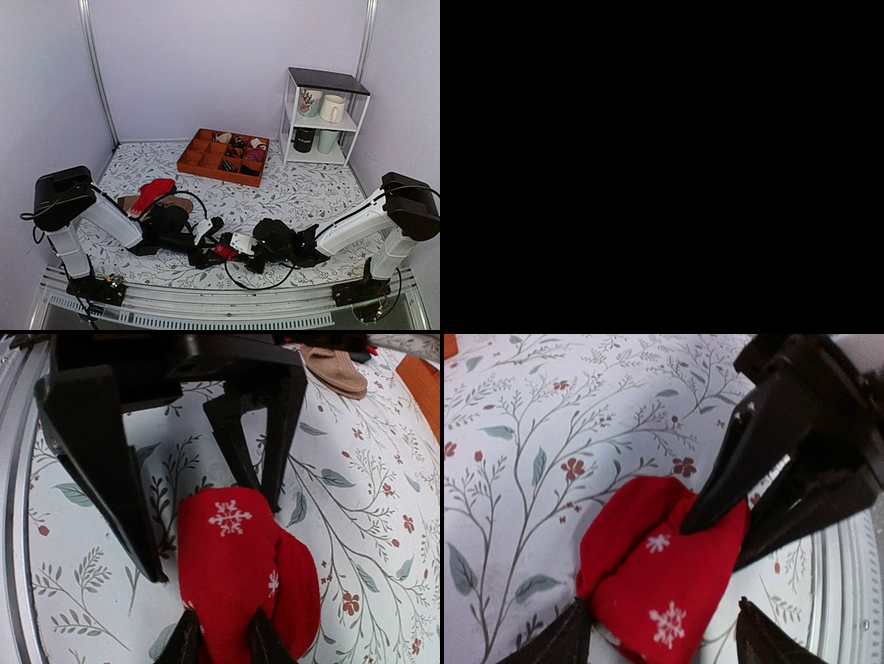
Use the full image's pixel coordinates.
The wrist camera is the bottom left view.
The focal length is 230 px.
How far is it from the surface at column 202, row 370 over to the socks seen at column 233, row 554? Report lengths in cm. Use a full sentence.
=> The actual distance between the surface at column 202, row 370 and the socks seen at column 233, row 554 is close to 6.9 cm.
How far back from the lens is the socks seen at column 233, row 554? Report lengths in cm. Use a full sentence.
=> Looking through the camera, the socks seen at column 233, row 554 are about 8.7 cm away.
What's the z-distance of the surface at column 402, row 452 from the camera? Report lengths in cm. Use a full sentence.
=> From where the picture was taken, the surface at column 402, row 452 is about 19.1 cm away.
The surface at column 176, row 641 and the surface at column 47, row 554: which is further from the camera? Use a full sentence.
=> Seen from the camera, of the surface at column 176, row 641 and the surface at column 47, row 554 the further one is the surface at column 47, row 554.
